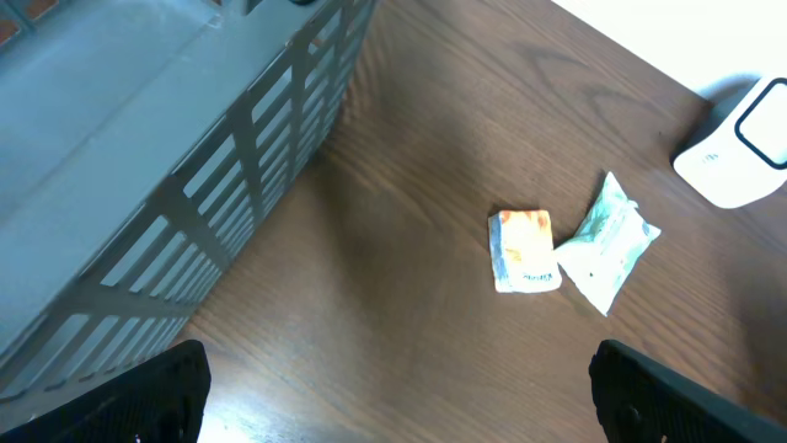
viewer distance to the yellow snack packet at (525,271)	36.0 centimeters.
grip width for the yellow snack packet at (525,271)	5.8 centimeters.
